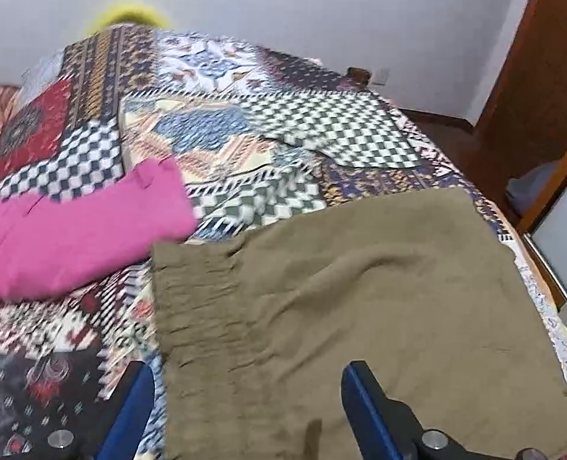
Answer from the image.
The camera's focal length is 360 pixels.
Which one is deeper in the image, the surface at 507,53 or the patterned bedspread near 228,120?
The surface at 507,53.

Give the depth of the elastic waistband relative to the camera.
Around 197 millimeters.

